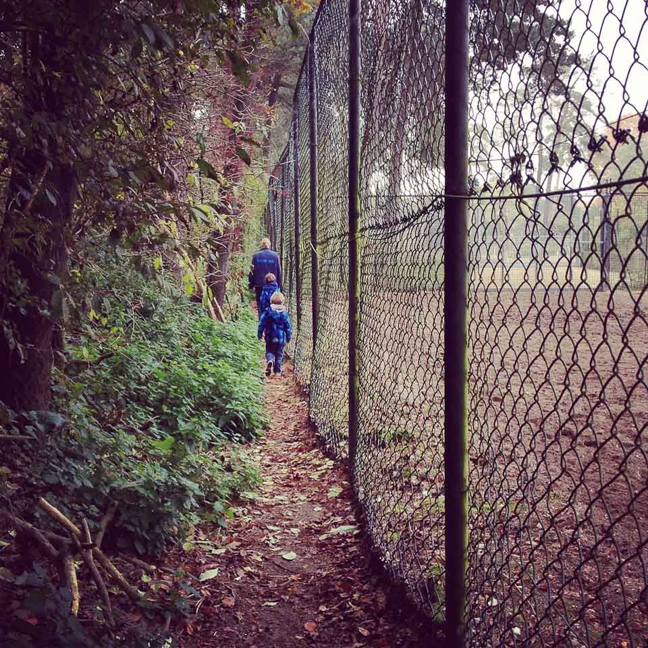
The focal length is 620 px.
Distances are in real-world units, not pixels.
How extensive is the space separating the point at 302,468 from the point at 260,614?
2.20 meters

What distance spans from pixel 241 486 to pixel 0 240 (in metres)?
2.69

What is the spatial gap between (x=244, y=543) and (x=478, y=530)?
61.2 inches

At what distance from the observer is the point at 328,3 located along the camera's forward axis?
558 cm

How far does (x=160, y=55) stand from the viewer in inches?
152

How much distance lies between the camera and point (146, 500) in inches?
148

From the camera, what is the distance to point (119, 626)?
108 inches

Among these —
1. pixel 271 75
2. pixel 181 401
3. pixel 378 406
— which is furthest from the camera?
pixel 271 75

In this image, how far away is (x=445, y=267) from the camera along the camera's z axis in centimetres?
228

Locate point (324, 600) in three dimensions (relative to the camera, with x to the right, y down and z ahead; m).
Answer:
(0.00, 1.47, 3.32)

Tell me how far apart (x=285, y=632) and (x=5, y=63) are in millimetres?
3380

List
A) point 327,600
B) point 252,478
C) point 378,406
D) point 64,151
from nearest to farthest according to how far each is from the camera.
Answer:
point 64,151 < point 327,600 < point 378,406 < point 252,478

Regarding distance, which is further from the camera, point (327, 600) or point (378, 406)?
point (378, 406)

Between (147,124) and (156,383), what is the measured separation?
3174 millimetres

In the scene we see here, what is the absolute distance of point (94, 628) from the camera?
2.49 meters

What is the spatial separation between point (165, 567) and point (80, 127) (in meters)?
2.46

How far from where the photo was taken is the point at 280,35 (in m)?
21.8

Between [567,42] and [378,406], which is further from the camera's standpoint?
[378,406]

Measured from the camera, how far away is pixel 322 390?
6301mm

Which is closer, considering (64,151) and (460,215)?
(460,215)

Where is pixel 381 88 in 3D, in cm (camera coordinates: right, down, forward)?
(35, -141, 373)

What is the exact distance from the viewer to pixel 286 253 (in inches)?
623

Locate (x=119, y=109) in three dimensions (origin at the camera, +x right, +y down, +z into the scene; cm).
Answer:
(-103, -108, 314)
